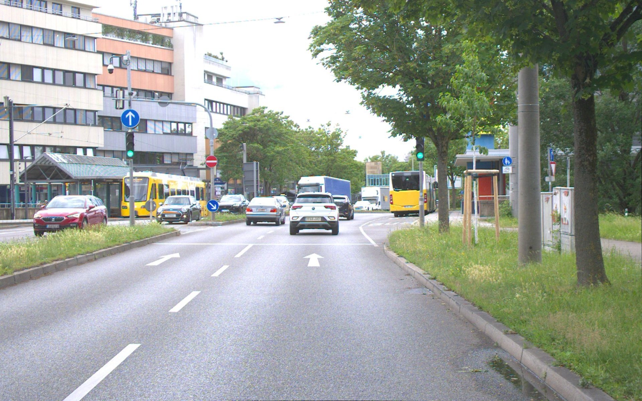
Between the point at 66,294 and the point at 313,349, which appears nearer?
the point at 313,349

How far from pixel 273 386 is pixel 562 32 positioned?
791cm

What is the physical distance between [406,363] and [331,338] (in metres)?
1.68

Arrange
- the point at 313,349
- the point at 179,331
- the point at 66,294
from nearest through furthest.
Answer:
the point at 313,349, the point at 179,331, the point at 66,294

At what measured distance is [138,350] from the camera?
10823mm

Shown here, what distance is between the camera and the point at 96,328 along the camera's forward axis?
41.0ft

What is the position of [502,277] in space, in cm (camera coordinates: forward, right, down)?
(1610, 258, 113)

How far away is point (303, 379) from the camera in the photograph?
9.32 metres

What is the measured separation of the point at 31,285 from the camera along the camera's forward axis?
58.9 ft

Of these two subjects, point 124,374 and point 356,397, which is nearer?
point 356,397

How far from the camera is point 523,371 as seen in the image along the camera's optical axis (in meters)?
10.0

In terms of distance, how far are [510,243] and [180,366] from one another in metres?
13.6

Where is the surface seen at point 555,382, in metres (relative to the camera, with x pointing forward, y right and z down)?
(8.75, 1.80, 1.41)

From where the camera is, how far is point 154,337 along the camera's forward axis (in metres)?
11.7

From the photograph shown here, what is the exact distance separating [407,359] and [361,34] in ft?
63.4

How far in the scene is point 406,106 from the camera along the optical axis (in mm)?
29946

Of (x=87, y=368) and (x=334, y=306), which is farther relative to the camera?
(x=334, y=306)

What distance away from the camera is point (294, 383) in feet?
29.7

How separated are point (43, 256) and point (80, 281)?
257 cm

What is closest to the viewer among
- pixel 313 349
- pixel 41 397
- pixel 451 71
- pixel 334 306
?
pixel 41 397

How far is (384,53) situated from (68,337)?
1827cm

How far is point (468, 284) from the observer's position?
15566 mm

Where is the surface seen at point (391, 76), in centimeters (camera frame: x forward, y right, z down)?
(3007, 191, -312)
